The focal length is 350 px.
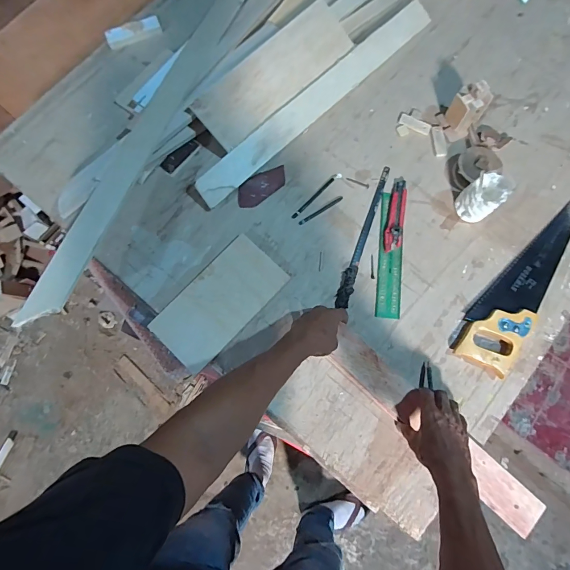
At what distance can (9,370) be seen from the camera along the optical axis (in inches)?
55.19

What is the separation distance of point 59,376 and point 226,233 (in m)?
1.139

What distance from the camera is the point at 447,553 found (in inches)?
16.10

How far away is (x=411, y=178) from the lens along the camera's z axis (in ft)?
2.405

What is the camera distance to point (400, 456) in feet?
2.014

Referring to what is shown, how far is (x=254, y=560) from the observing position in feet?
3.935

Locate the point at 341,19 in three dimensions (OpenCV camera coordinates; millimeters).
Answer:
(120, -565, 753)

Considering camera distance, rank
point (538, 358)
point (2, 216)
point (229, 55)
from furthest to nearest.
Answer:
1. point (2, 216)
2. point (229, 55)
3. point (538, 358)

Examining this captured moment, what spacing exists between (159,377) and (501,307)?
3.924 ft

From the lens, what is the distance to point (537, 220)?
0.713 m

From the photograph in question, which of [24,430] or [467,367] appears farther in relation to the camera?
[24,430]

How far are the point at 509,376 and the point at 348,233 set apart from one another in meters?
0.395

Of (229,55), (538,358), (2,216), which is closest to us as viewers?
(538,358)

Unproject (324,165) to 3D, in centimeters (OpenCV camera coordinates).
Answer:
(8.3, -24.9, 73.6)

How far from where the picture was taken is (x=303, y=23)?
722 millimetres

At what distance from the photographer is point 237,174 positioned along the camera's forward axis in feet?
2.318

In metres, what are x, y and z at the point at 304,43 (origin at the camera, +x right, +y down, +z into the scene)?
(0.040, -0.497, 0.729)

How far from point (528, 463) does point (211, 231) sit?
1.274m

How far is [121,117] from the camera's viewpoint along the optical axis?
0.764 m

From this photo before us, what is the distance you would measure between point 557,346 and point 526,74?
0.906 m

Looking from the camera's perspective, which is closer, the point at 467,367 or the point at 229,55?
the point at 467,367

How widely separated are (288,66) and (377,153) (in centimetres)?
25.8

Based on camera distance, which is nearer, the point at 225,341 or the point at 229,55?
the point at 225,341
